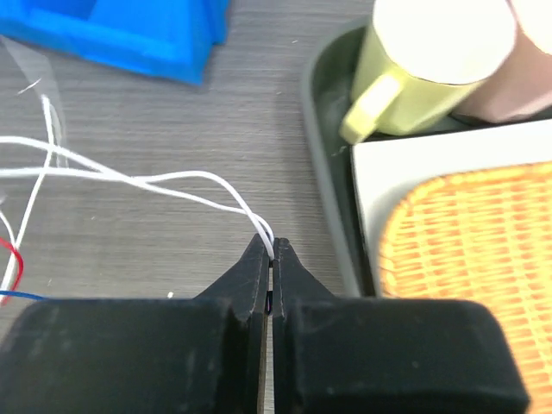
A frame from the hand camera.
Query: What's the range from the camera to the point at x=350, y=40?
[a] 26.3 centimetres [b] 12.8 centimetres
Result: [a] 26.3 centimetres
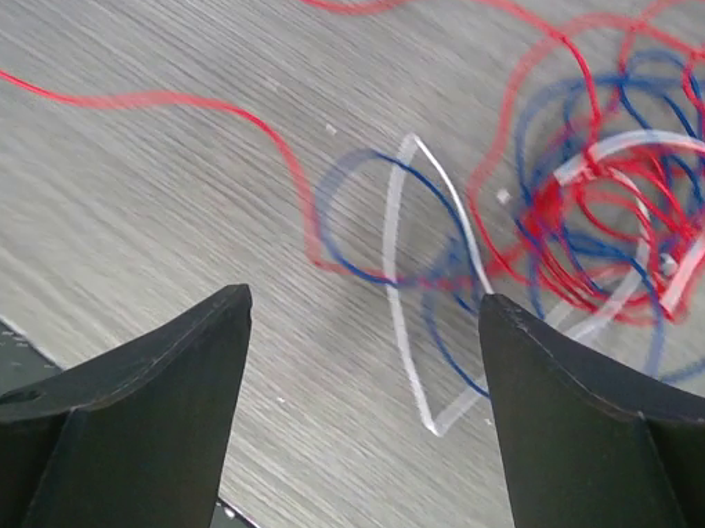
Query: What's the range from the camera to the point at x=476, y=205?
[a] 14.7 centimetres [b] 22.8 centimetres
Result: [b] 22.8 centimetres
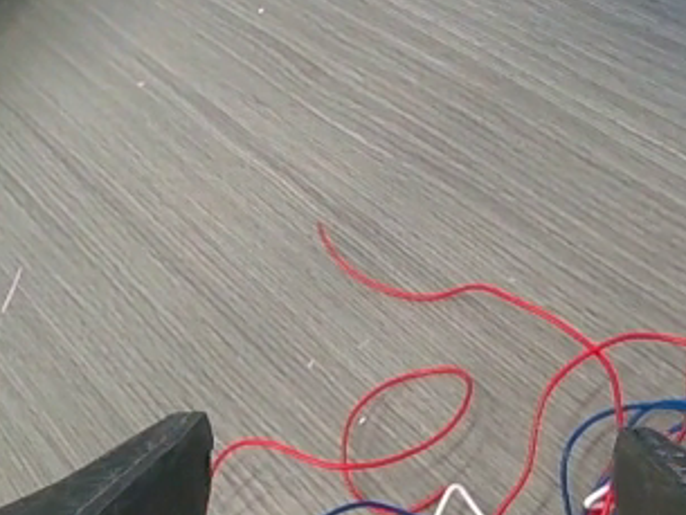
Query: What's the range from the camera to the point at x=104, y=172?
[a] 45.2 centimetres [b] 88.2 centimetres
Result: [a] 45.2 centimetres
